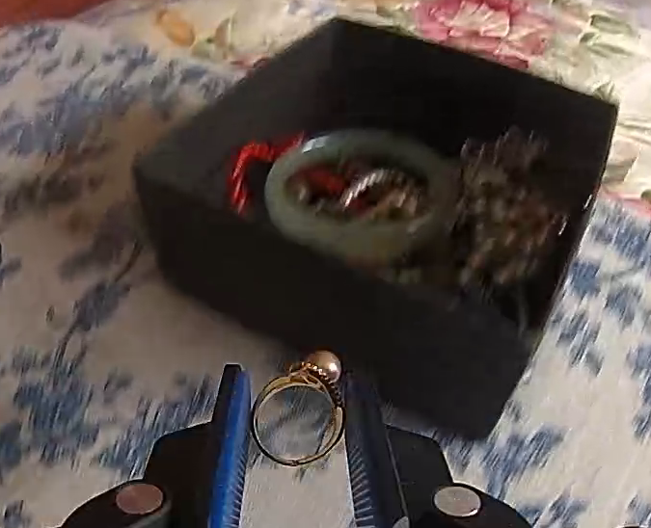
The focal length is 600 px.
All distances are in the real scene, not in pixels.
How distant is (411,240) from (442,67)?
0.08 metres

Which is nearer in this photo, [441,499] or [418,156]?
[441,499]

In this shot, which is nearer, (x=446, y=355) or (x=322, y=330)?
(x=446, y=355)

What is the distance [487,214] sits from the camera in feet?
0.70

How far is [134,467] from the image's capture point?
0.540 ft

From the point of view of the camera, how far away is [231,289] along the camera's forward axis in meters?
0.19

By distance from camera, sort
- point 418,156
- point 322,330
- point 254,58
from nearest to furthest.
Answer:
1. point 322,330
2. point 418,156
3. point 254,58

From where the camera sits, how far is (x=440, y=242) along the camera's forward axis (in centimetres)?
20.5

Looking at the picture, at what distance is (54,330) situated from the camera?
0.20 metres

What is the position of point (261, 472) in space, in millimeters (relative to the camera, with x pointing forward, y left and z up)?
(166, 18, -61)

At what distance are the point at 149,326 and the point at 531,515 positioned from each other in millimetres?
140

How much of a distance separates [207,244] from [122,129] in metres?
0.14

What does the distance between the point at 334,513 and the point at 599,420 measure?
0.297 feet

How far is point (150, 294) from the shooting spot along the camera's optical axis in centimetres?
21.0

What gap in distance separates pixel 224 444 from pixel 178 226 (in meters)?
0.10

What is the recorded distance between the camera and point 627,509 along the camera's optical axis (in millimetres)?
154

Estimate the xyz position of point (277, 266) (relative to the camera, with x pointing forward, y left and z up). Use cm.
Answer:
(16.3, 1.3, -0.1)

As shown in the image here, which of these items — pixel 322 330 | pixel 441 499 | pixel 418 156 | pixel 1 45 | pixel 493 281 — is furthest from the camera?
pixel 1 45

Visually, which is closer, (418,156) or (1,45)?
(418,156)

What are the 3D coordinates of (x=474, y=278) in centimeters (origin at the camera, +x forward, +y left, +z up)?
(19.7, -5.1, -0.5)

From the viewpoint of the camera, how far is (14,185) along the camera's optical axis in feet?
0.83

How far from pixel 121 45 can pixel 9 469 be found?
10.91 inches

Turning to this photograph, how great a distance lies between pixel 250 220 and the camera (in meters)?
0.16
